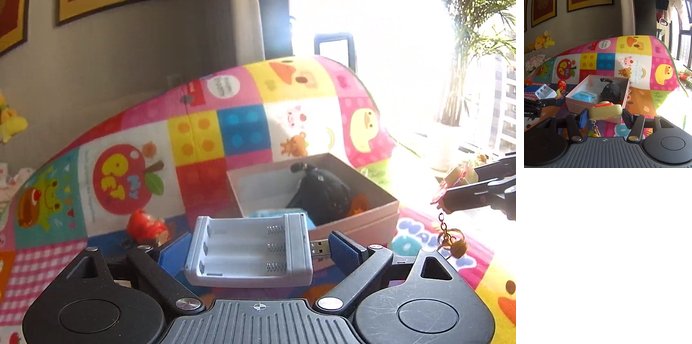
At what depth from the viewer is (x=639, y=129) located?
67 millimetres

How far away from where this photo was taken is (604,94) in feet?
1.099

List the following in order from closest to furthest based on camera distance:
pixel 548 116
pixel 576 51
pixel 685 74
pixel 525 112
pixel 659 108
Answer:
pixel 525 112 < pixel 548 116 < pixel 659 108 < pixel 576 51 < pixel 685 74

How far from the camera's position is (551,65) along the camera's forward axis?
562 millimetres

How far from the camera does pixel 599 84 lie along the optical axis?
18.30 inches

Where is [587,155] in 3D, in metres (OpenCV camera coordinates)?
(-0.011, 0.038, 0.040)

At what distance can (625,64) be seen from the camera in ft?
1.611

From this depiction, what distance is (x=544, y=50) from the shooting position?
118.1 cm

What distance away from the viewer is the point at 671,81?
47.2 cm

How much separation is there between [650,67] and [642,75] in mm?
63

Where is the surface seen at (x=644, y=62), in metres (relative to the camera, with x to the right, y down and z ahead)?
(0.193, -0.116, 0.474)

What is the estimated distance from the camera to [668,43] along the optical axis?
8.212 feet

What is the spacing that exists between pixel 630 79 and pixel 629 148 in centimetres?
47.6

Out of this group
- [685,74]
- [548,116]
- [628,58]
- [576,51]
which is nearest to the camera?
[548,116]

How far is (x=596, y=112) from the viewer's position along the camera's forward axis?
0.390 feet

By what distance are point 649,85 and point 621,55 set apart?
0.710 feet

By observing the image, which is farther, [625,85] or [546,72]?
[546,72]

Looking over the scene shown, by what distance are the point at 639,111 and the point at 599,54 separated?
358 millimetres

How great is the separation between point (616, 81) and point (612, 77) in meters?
0.024

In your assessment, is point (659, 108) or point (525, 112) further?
point (659, 108)

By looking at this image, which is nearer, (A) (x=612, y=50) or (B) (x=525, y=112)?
(B) (x=525, y=112)

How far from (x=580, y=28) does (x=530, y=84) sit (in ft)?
3.421

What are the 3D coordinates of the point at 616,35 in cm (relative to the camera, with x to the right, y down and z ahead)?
(12.1, -65.4, 118.1)
